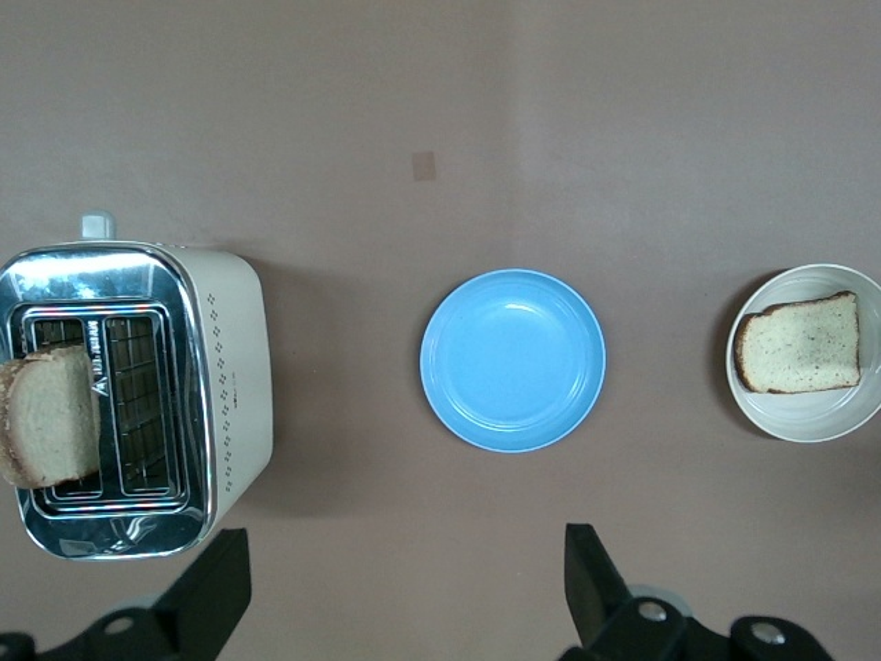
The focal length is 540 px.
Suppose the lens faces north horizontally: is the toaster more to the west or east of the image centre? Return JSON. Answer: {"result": "west"}
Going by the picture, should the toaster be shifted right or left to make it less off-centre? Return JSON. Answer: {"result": "right"}
